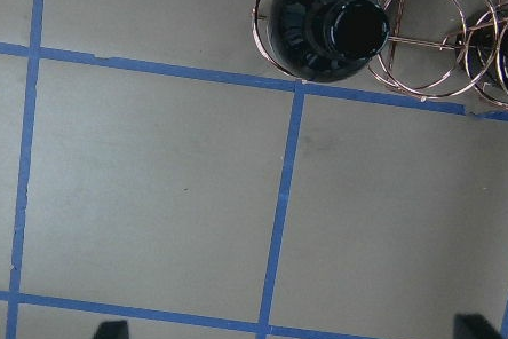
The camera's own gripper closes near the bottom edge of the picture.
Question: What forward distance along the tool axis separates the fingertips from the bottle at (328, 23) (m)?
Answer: approx. 0.082 metres

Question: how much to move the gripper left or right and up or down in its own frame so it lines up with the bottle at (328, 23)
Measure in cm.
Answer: right by 2.3 centimetres; up by 10.0 centimetres

